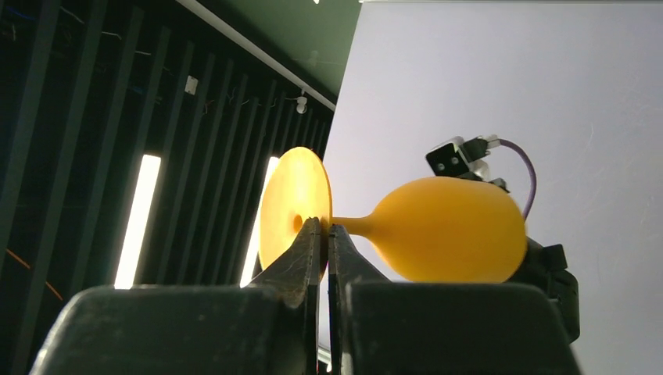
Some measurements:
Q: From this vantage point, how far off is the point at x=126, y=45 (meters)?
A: approximately 1.346m
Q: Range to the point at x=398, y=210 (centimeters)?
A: approximately 16.8cm
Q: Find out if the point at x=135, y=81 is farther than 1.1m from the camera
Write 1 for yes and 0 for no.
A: 1
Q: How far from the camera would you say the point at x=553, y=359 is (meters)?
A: approximately 0.030m
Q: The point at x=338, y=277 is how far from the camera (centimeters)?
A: approximately 8.3cm
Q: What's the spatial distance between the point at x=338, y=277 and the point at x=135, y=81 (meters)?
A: approximately 1.724m
